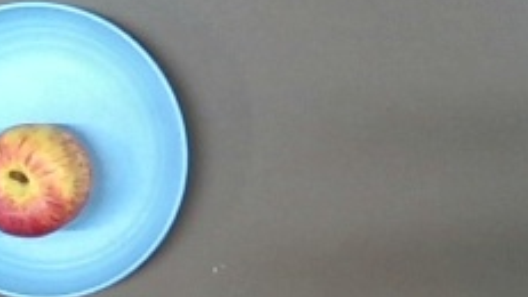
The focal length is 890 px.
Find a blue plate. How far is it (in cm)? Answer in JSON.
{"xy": [17, 62], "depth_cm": 59.3}
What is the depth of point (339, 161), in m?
0.601
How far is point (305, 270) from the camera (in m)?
0.615
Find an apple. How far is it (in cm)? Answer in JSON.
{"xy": [33, 170], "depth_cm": 54.8}
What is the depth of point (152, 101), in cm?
58.8
